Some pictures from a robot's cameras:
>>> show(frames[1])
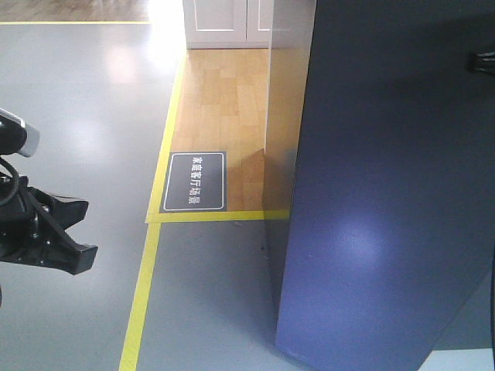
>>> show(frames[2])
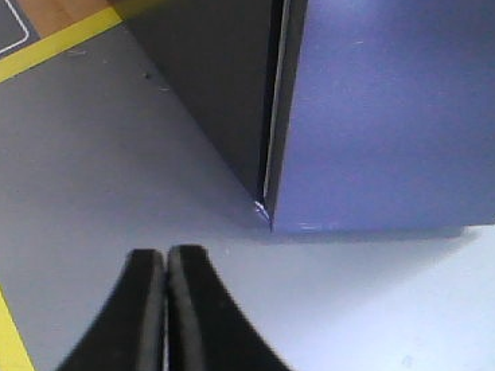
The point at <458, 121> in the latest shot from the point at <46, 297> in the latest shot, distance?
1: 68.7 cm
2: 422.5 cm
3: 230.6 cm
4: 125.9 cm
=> 1
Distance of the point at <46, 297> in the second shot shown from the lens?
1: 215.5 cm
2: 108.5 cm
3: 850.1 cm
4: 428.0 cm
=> 2
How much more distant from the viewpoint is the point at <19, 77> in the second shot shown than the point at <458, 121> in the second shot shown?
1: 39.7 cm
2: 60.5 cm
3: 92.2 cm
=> 1
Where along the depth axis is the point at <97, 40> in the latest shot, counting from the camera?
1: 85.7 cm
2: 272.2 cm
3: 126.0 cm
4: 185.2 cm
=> 3
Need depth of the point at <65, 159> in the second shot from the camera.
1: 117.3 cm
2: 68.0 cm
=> 1
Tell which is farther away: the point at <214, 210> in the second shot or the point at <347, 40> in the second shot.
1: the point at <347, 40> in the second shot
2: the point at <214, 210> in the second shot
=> 2
